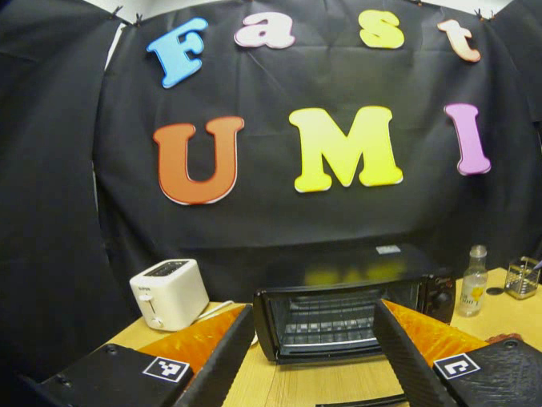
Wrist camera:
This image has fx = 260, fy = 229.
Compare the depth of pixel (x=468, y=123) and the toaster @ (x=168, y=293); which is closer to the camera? Going with the toaster @ (x=168, y=293).
